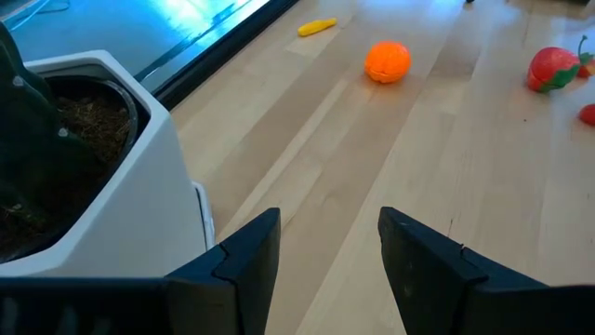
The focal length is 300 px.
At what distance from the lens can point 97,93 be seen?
0.568 feet

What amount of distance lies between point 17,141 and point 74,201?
0.119 feet

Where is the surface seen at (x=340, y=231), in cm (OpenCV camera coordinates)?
(3.4, 5.1, 25.4)

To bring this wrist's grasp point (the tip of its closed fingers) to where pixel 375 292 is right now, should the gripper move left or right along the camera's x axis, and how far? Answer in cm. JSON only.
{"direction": "right", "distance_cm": 4.6}

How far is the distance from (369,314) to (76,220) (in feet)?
0.620

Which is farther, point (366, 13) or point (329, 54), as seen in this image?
point (366, 13)

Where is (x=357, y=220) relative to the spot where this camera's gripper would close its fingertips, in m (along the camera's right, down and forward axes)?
(0.039, 0.023, 0.150)

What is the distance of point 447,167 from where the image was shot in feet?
0.953

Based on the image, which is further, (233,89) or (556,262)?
(233,89)

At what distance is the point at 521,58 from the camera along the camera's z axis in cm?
39.0

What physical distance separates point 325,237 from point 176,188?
0.132 meters

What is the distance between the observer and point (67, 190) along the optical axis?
144 millimetres

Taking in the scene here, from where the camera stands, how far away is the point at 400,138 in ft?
1.028

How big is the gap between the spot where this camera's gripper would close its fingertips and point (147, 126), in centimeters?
9.3

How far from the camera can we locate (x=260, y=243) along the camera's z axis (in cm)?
7.7

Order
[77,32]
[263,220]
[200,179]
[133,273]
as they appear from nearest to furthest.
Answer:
[263,220] < [133,273] < [200,179] < [77,32]

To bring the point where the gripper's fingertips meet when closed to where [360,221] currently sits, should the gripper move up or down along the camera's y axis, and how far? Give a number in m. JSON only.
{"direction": "down", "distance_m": 0.025}

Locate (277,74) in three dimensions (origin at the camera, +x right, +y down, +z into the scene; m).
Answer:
(-0.028, -0.120, 0.377)

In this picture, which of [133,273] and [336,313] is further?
[336,313]

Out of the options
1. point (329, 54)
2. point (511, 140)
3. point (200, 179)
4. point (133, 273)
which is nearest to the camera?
point (133, 273)

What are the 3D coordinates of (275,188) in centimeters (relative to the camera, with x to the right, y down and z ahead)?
(-2.3, 1.6, 28.0)

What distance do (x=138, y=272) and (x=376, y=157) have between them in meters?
0.225

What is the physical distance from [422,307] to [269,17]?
459 mm

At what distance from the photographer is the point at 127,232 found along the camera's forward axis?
133mm

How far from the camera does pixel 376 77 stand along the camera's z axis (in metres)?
0.357

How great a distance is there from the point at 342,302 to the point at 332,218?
0.227 ft

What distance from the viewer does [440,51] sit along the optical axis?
0.400 m
